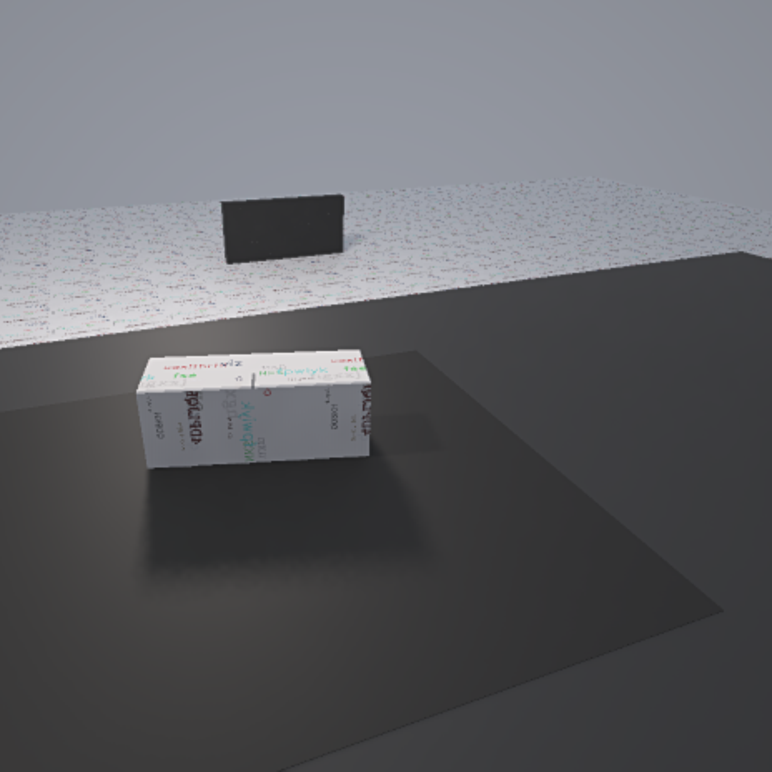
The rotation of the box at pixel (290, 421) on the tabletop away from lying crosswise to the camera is 10°.
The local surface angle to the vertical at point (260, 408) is 0°.
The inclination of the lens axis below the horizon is 27°.
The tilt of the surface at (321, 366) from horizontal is 0°.
